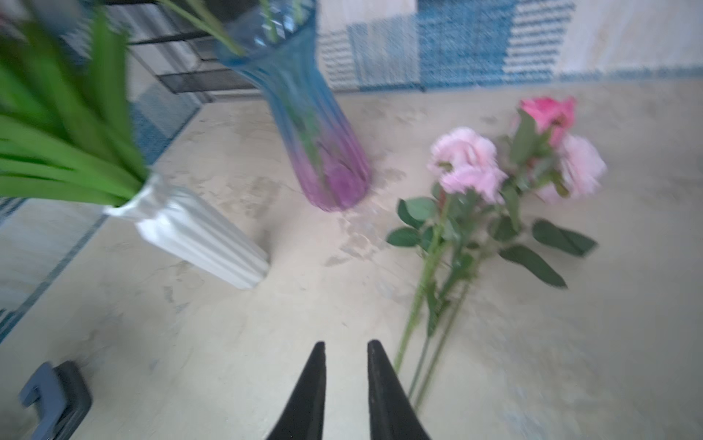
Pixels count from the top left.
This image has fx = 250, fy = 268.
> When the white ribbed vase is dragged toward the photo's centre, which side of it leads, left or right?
Right
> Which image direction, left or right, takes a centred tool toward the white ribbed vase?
Left
